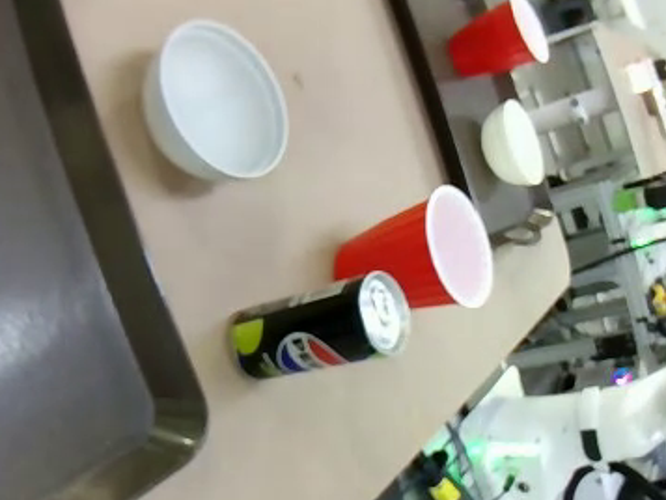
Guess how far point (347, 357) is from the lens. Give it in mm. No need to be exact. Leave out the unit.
430
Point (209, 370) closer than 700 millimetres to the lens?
yes
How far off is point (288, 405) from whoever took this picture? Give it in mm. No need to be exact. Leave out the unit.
528
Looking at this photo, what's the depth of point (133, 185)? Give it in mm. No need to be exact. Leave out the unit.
449
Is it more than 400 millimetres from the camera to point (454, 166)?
yes
